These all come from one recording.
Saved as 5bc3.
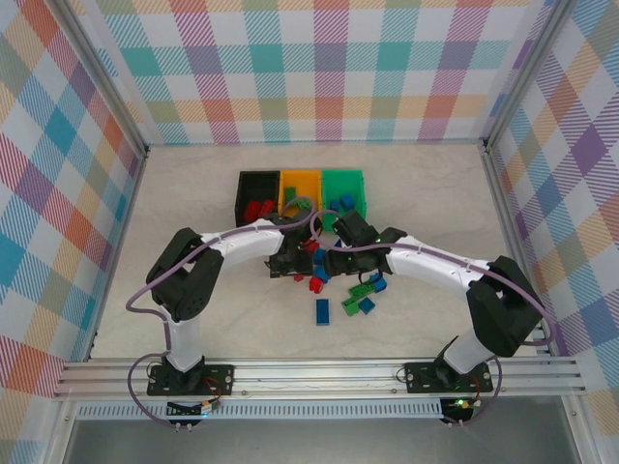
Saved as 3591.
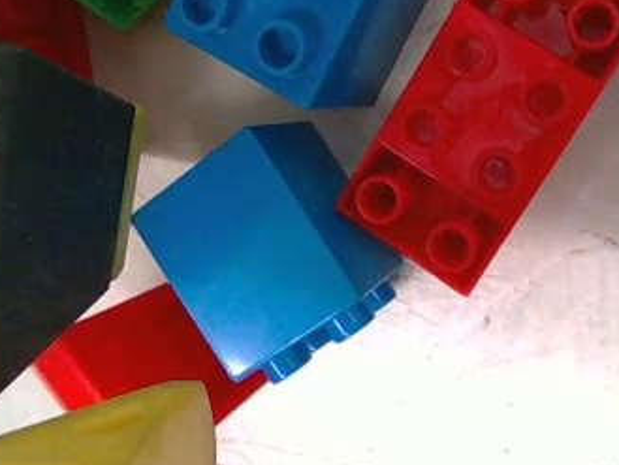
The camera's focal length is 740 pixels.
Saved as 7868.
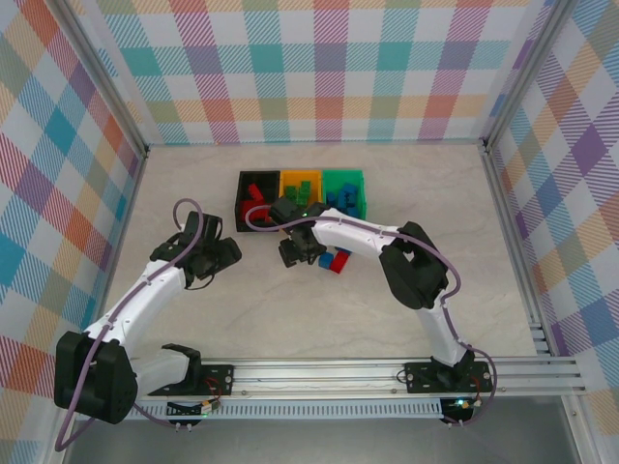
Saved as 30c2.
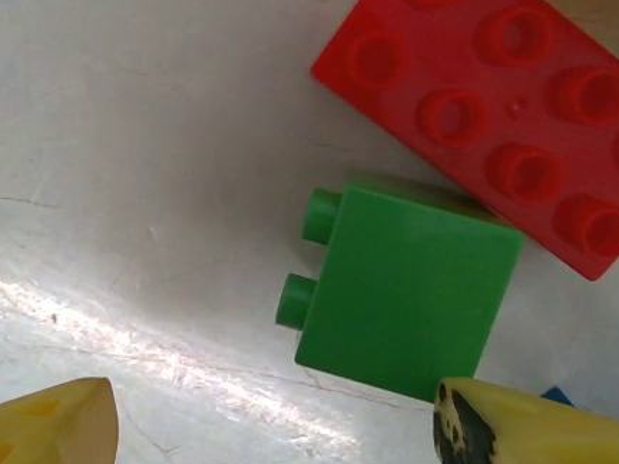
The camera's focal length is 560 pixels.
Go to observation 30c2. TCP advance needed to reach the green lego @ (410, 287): 1.2 cm.
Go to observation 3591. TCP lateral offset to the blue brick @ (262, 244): 3.0 cm to the left.
